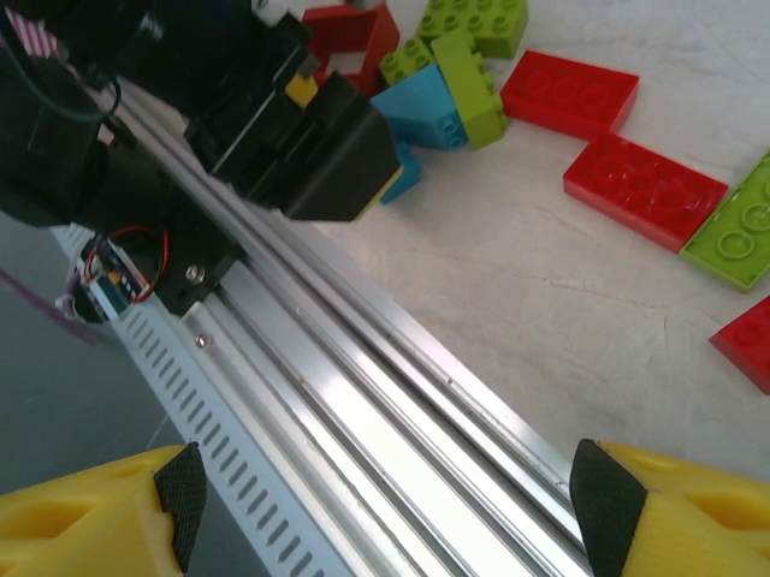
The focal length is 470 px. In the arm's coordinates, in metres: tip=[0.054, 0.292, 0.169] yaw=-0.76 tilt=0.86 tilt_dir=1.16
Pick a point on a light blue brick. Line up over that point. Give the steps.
Light blue brick: at (418, 107)
Spot straight below the gripper: (507, 457)
Offset right in the image ~ -0.027 m
Offset up in the image ~ 0.192 m
Image right, in the arm's axes = (cos(yaw), sin(yaw)) = (cos(-0.76), sin(-0.76)) = (0.725, -0.689)
Image up, in the arm's axes = (-sin(yaw), cos(yaw)) = (0.689, 0.725)
Move = offset right * image right + offset up * image up = -0.027 * (0.725, -0.689) + 0.192 * (0.689, 0.725) = (0.113, 0.158) m
Target = tip + move = (0.054, 0.292) + (0.113, 0.158) = (0.167, 0.450) m
Length of the move = sqrt(0.113**2 + 0.158**2) = 0.194 m
Lined up already (within 0.02 m)? 0.194 >= 0.02, so no
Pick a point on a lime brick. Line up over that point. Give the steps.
Lime brick: at (730, 245)
Spot straight below the gripper: (507, 457)
Offset right in the image ~ 0.110 m
Offset up in the image ~ 0.089 m
Image right, in the arm's axes = (cos(yaw), sin(yaw)) = (cos(-0.76), sin(-0.76)) = (0.725, -0.689)
Image up, in the arm's axes = (-sin(yaw), cos(yaw)) = (0.689, 0.725)
Move = offset right * image right + offset up * image up = 0.110 * (0.725, -0.689) + 0.089 * (0.689, 0.725) = (0.141, -0.011) m
Target = tip + move = (0.054, 0.292) + (0.141, -0.011) = (0.195, 0.281) m
Length of the move = sqrt(0.141**2 + (-0.011)**2) = 0.141 m
Lined up already (within 0.02 m)? 0.141 >= 0.02, so no
